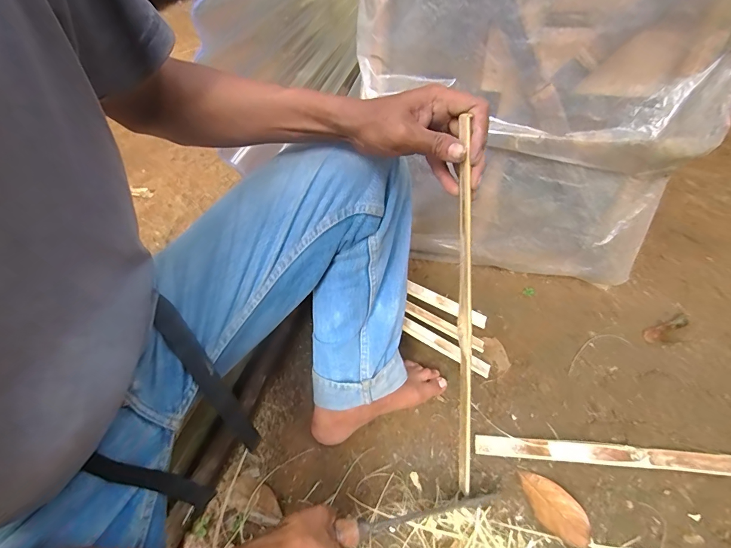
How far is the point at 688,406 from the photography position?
616 millimetres

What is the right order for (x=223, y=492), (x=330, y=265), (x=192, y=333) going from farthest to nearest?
1. (x=223, y=492)
2. (x=330, y=265)
3. (x=192, y=333)

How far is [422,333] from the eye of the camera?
68.9 centimetres

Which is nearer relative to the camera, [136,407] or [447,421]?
[136,407]

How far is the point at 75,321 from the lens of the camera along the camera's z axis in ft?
0.90

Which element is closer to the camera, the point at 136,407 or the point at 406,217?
the point at 136,407

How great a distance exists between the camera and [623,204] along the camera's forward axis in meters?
0.66

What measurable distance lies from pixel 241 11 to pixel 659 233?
5.148 ft

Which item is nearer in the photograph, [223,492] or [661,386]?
[223,492]

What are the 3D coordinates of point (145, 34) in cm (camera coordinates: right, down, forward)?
(-17.2, -18.7, 29.5)

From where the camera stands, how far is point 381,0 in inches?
21.94

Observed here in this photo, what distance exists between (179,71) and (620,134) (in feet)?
1.95

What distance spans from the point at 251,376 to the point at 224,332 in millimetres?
271

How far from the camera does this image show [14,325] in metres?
0.22

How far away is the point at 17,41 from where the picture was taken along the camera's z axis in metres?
0.21

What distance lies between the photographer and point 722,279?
0.78 metres

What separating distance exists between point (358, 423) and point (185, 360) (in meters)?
0.30

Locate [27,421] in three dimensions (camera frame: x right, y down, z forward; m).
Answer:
(-0.208, 0.091, 0.232)

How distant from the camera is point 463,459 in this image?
1.666 ft

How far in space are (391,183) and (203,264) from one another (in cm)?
22.5

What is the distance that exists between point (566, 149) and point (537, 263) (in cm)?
26.3

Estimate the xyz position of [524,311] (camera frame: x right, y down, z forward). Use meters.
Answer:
(0.321, 0.076, 0.766)

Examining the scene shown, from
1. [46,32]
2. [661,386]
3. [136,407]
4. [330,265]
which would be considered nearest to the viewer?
[46,32]
